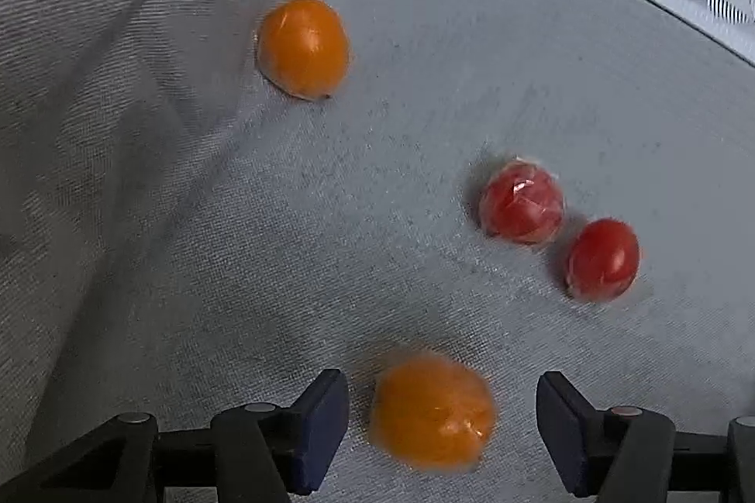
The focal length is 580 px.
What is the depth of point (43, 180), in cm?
12.6
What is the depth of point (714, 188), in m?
0.28
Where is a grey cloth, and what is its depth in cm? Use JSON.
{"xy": [90, 220], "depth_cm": 15.2}
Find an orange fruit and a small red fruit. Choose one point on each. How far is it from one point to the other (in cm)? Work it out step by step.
Orange fruit: at (301, 38), depth ≈ 21.0 cm
Small red fruit: at (602, 262), depth ≈ 21.8 cm
Gap across the image ≈ 14.5 cm
Depth gap = 21.8 - 21.0 = 0.8 cm
Distance = sqrt(gap across the image^2 + depth gap^2) = sqrt(14.5^2 + 0.8^2) = 14.5 cm
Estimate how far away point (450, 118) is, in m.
0.25
